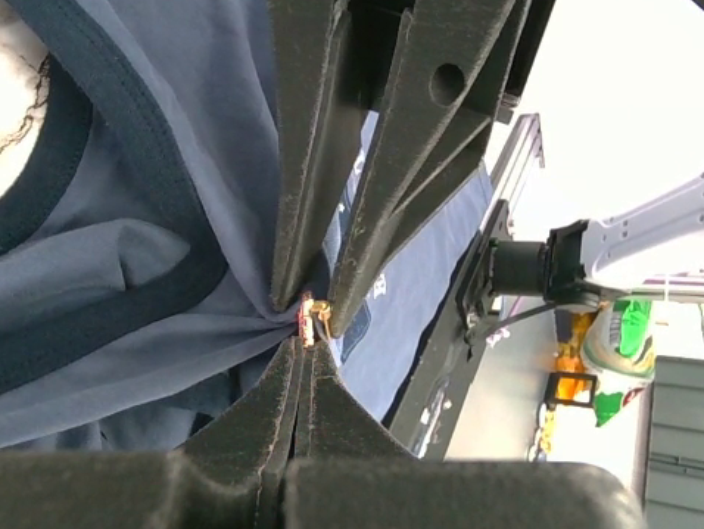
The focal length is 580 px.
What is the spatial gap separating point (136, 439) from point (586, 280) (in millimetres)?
473

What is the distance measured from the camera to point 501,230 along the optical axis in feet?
2.313

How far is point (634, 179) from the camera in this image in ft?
2.818

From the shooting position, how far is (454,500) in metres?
0.032

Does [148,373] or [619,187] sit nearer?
[148,373]

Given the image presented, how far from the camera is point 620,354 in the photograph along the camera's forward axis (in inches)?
37.54

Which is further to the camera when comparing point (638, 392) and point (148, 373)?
point (638, 392)

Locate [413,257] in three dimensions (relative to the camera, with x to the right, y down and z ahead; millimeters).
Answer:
(51, -6, 486)

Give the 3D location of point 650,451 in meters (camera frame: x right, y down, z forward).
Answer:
(1.277, 0.802, 2.479)

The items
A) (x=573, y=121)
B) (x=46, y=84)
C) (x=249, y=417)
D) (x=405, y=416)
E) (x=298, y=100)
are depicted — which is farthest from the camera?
(x=573, y=121)

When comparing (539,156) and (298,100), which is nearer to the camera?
(298,100)

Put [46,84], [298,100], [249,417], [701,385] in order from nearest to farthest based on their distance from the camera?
[249,417]
[298,100]
[46,84]
[701,385]

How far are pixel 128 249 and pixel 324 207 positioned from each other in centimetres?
6.7

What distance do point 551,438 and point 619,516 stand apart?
1100mm

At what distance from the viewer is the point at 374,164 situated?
146mm

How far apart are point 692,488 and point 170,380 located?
8.908 feet

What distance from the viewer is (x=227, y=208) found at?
0.179m

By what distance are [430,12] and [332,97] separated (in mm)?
35

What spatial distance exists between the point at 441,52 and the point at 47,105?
5.70 inches

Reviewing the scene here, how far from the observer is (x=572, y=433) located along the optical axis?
3.747ft

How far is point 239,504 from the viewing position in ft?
0.144

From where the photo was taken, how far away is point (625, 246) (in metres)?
0.509

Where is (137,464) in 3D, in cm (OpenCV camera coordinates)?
(-1.3, 1.2, 3.3)
